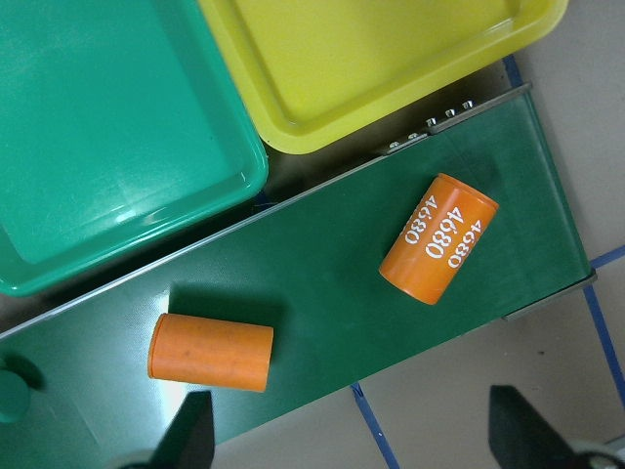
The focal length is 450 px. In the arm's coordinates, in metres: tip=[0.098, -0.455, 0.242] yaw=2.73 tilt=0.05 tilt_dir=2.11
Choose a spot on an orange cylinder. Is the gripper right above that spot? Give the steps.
Orange cylinder: at (452, 215)
Where the gripper would land: (320, 279)
Gap right in the image ≈ 0.087 m
Gap up in the image ≈ 0.048 m
Image right, in the arm's axes = (cos(yaw), sin(yaw)) = (cos(2.73), sin(2.73)) = (-0.916, 0.400)
Image up, in the arm's axes = (-sin(yaw), cos(yaw)) = (-0.400, -0.916)
Move = gap right * image right + gap up * image up = 0.087 * (-0.916, 0.400) + 0.048 * (-0.400, -0.916) = (-0.099, -0.009) m
Target = tip + move = (0.098, -0.455) + (-0.099, -0.009) = (-0.001, -0.464) m
Length of the move = sqrt((-0.099)^2 + (-0.009)^2) = 0.099 m
Lined up (within 0.02 m)? 0.099 >= 0.02, so no
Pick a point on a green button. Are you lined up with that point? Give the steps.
Green button: at (14, 390)
Where the gripper would land: (320, 279)
Gap right in the image ≈ -0.228 m
Gap up in the image ≈ -0.077 m
Image right, in the arm's axes = (cos(yaw), sin(yaw)) = (cos(2.73), sin(2.73)) = (-0.916, 0.400)
Image up, in the arm's axes = (-sin(yaw), cos(yaw)) = (-0.400, -0.916)
Move = gap right * image right + gap up * image up = -0.228 * (-0.916, 0.400) + (-0.077) * (-0.400, -0.916) = (0.240, -0.021) m
Target = tip + move = (0.098, -0.455) + (0.240, -0.021) = (0.338, -0.476) m
Length of the move = sqrt(0.240^2 + (-0.021)^2) = 0.241 m
Lined up (within 0.02 m)? 0.241 >= 0.02, so no
